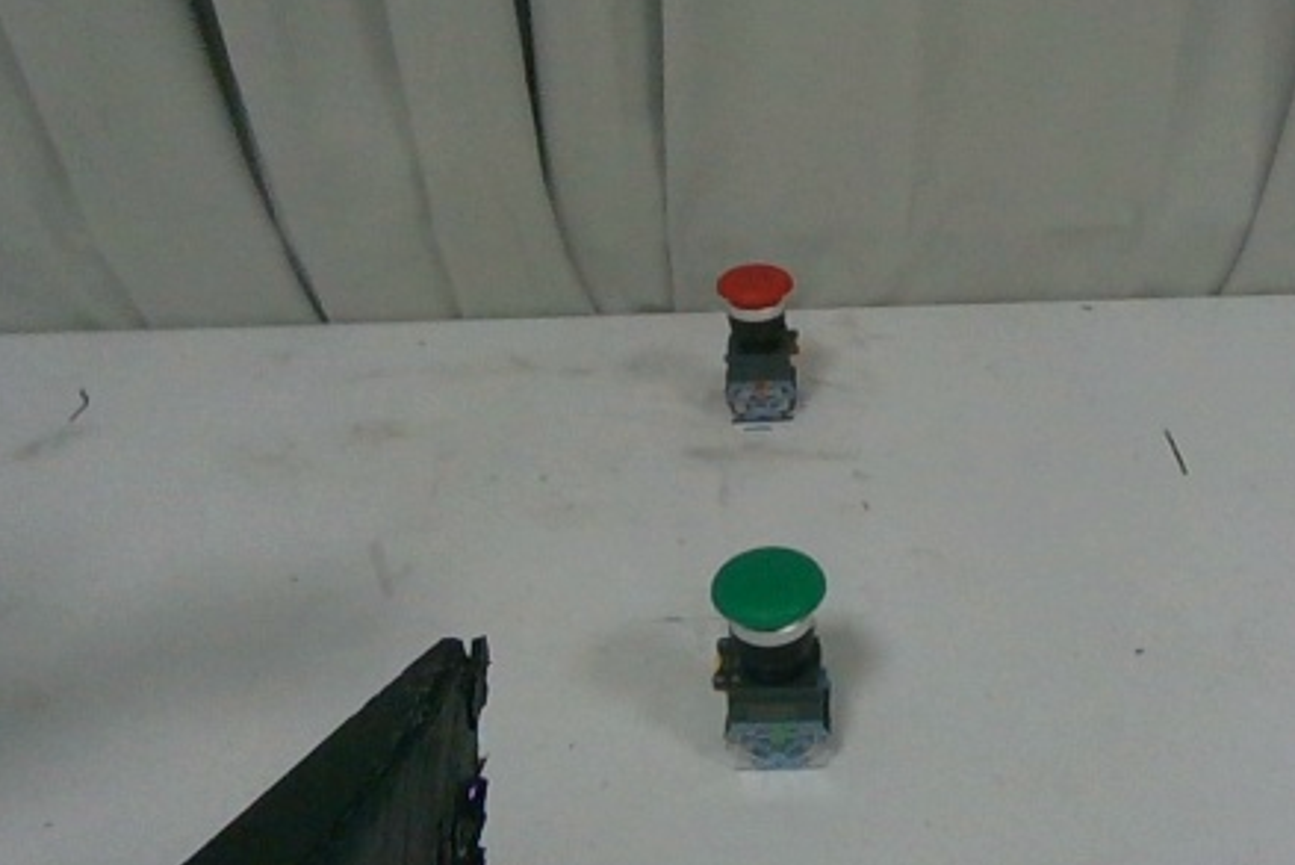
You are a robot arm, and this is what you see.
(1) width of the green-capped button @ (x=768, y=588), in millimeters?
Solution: Around 37 millimeters, I'd say.
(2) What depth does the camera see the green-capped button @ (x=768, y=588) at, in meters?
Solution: The depth is 0.385 meters.
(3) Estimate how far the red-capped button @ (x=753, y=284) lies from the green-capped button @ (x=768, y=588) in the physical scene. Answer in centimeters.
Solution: 22.7 centimeters
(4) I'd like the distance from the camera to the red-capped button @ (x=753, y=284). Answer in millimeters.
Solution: Somewhere near 580 millimeters.
